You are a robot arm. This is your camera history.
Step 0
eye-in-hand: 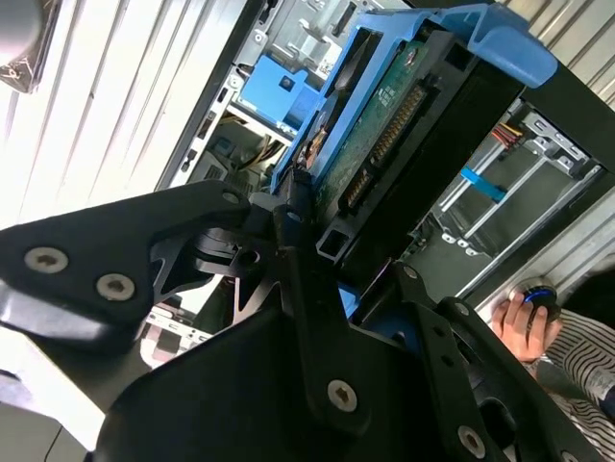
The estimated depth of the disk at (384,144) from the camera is 0.113 m.
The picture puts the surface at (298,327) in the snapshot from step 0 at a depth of 0.075 m.
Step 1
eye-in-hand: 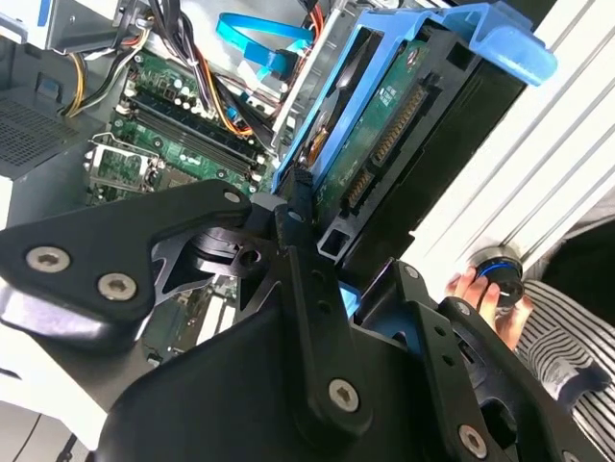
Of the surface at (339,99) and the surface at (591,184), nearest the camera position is the surface at (339,99).
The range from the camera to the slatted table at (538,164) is 0.437 m.
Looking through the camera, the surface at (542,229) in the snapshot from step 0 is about 0.379 m away.
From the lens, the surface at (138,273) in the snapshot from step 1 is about 0.071 m away.
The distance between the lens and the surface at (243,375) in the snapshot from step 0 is 0.067 m.
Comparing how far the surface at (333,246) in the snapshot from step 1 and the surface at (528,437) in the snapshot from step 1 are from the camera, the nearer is the surface at (528,437) in the snapshot from step 1.
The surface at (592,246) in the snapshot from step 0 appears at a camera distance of 0.605 m.
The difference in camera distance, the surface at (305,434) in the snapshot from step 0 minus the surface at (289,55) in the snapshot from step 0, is -0.237 m.
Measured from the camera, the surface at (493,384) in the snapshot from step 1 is 0.099 m away.
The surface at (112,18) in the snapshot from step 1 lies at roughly 0.223 m from the camera.
